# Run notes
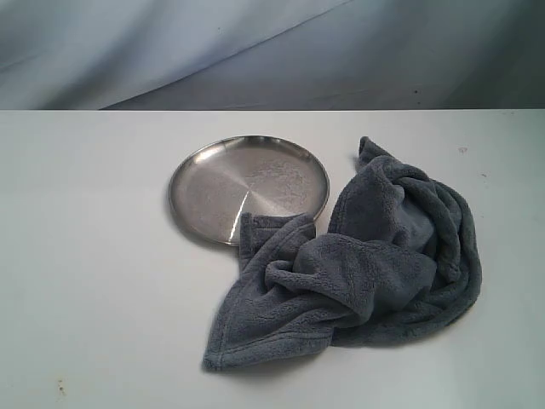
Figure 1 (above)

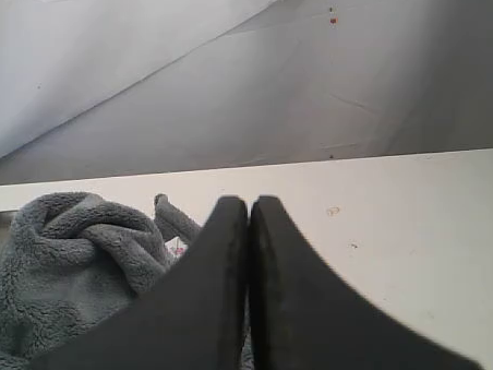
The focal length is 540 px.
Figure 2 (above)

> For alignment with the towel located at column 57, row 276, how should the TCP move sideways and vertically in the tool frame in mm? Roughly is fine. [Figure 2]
111 mm to the left and 135 mm down.
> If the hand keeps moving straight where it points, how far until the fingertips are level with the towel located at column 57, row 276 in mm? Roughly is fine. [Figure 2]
174 mm.
